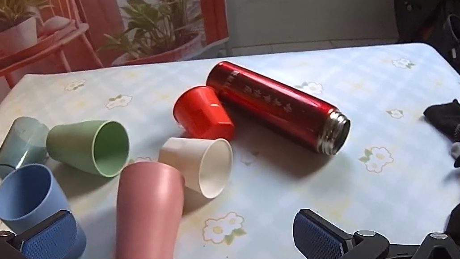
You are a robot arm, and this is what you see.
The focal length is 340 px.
Before I pick it up, is the green cup @ (94, 147) wider than 3 cm? Answer yes or no. Answer: yes
how far away is the red cup @ (199, 109) from the camera in this shot
Round it. Tell me briefly. Answer: Depth: 41 cm.
Could you check which is nearer to the camera, the green cup @ (94, 147) or the white cup @ (204, 161)? Tell me briefly. Answer: Should be the white cup.
distance camera the pink cup @ (149, 201)
Round it. Tell me briefly. Answer: The camera is 31 cm from the pink cup @ (149, 201).
